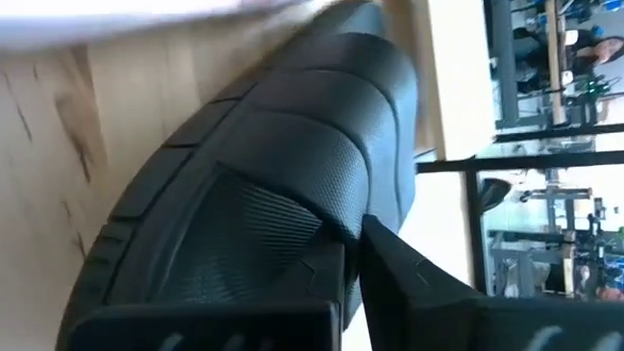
Prompt: Given point (39, 194) and point (450, 72), return the one closer to the camera. Reply in plain English.
Response: Point (39, 194) is closest.

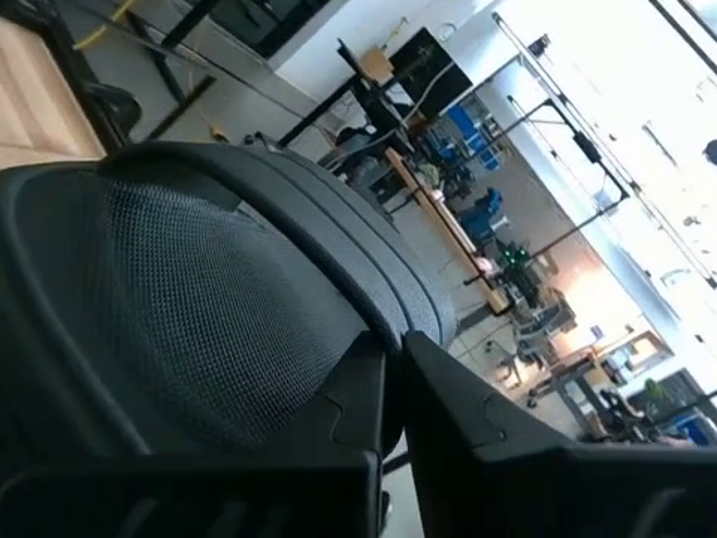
Prompt: Given point (293, 57) and point (681, 292), return the one closer to the camera. Reply in plain English.
Response: Point (681, 292) is closest.

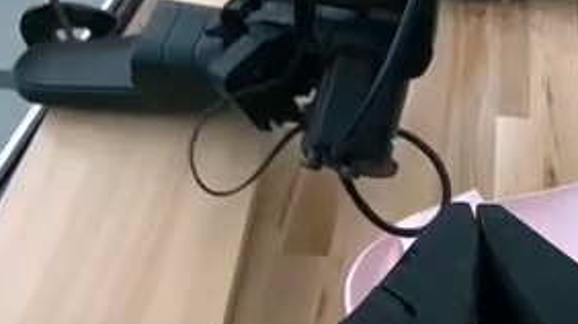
Prompt: Given point (357, 144) and point (382, 191), return the one closer to the camera. Reply in plain English.
Response: Point (357, 144) is closest.

